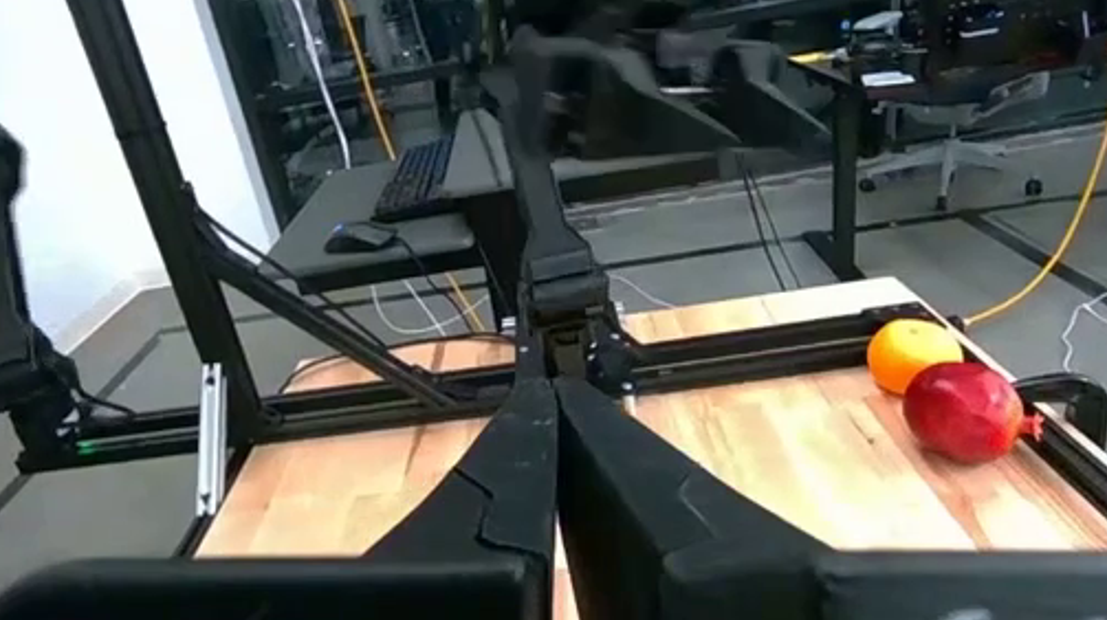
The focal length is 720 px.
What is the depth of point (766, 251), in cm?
297.1
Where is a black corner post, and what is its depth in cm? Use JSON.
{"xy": [207, 297], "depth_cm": 72.1}
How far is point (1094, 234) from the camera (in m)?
2.67
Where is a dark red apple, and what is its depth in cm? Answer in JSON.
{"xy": [967, 418], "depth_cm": 55.3}
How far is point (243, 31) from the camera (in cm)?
360.4
